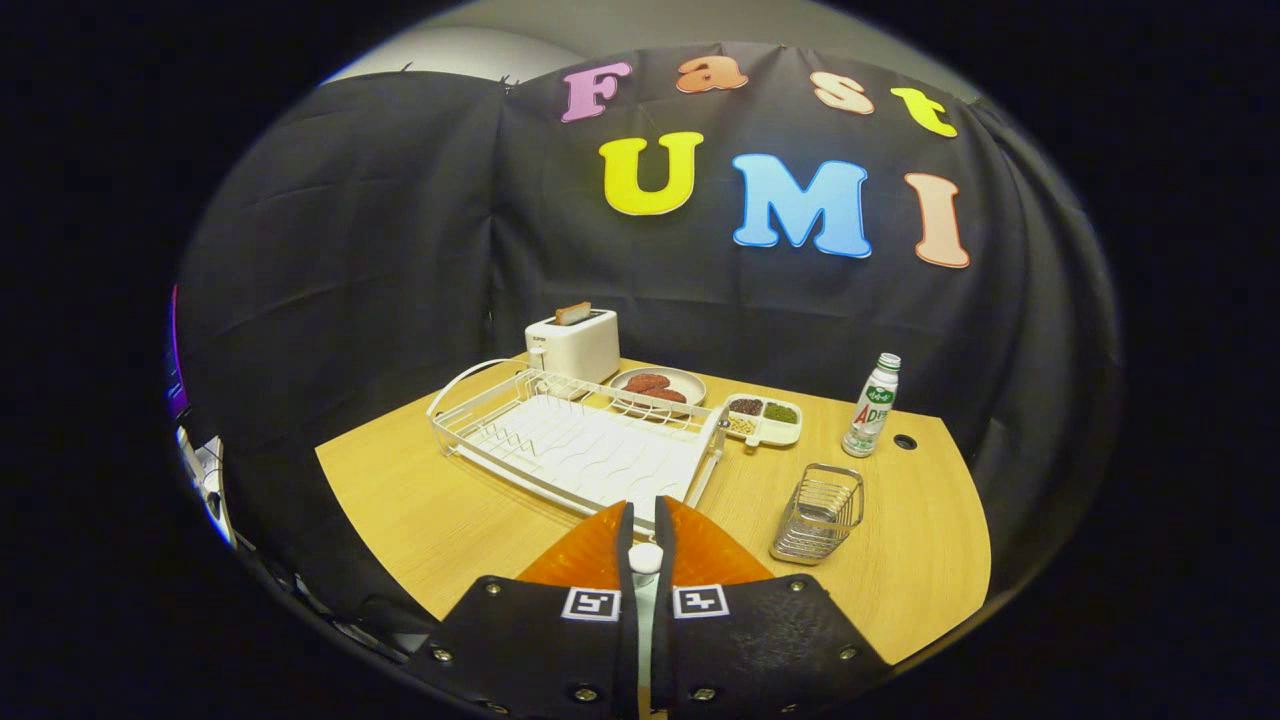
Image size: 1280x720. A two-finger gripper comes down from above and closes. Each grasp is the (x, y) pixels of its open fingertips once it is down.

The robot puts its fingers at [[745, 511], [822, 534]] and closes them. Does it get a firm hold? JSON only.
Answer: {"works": false, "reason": "finger_hits_object"}

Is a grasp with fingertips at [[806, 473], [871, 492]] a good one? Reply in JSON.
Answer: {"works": false, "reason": "slips"}

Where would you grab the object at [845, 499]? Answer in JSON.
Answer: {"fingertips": [[781, 514], [853, 536]]}

